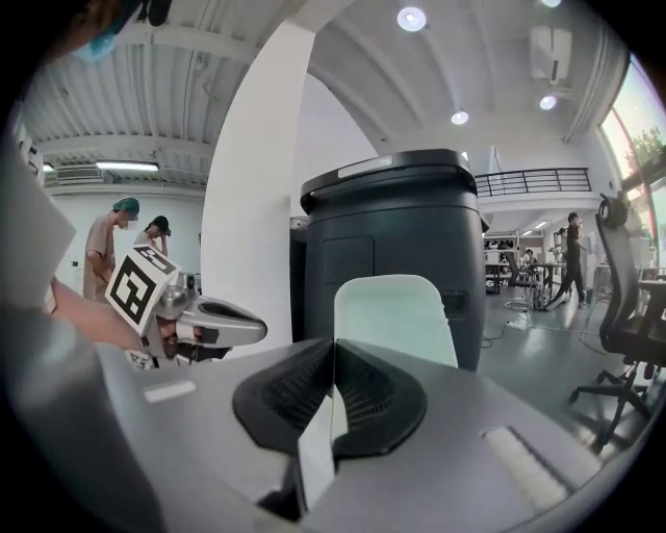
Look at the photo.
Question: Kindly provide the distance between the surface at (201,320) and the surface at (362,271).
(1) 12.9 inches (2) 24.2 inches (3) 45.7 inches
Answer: 1

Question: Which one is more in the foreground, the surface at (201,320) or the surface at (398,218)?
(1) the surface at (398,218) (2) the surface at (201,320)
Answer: 2

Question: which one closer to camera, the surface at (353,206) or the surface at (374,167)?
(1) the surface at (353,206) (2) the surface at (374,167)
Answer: 2

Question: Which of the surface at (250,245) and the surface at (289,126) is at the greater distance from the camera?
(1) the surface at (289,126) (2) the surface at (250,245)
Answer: 1

